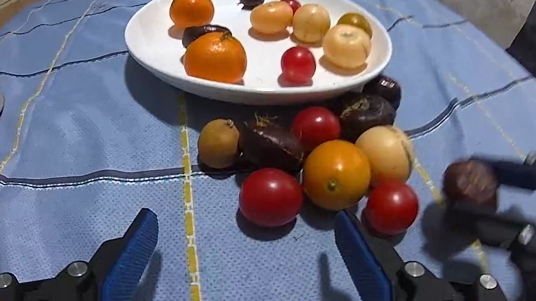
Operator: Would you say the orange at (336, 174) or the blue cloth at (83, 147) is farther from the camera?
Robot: The blue cloth.
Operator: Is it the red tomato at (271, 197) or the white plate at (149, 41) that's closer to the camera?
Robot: The red tomato.
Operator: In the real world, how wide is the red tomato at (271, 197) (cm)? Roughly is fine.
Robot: About 3 cm.
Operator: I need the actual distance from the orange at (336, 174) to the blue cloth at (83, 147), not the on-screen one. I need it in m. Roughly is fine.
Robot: About 0.17 m.
